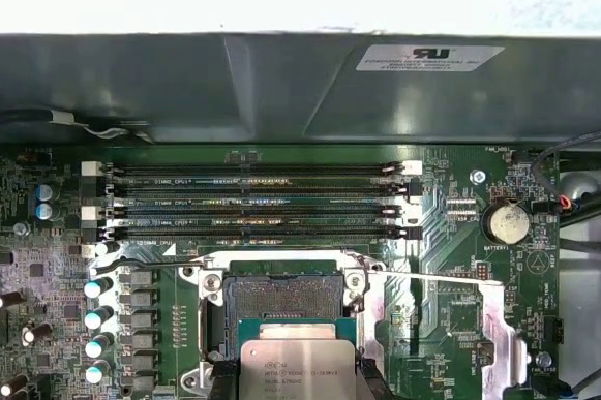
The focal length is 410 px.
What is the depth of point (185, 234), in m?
0.203
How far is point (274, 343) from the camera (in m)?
0.152
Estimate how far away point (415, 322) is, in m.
0.208
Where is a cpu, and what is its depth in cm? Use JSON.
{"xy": [297, 390], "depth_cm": 14.9}
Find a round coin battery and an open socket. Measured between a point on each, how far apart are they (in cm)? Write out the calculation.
Round coin battery: at (509, 223), depth ≈ 20.3 cm
Open socket: at (284, 295), depth ≈ 20.2 cm
Gap across the image ≈ 11.7 cm
Depth gap = 20.3 - 20.2 = 0.1 cm
Straight-line distance = √(gap across the image² + depth gap²) = √(11.7² + 0.1²) = 11.7 cm
